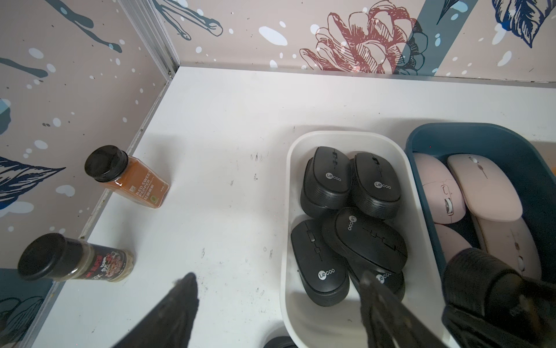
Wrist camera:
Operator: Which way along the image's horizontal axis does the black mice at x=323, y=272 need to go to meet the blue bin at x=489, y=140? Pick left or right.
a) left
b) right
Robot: b
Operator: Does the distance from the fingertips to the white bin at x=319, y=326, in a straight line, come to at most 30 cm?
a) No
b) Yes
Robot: b
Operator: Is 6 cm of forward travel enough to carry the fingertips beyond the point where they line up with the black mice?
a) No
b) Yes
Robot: a
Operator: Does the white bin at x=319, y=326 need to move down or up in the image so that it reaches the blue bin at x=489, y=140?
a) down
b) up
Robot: b
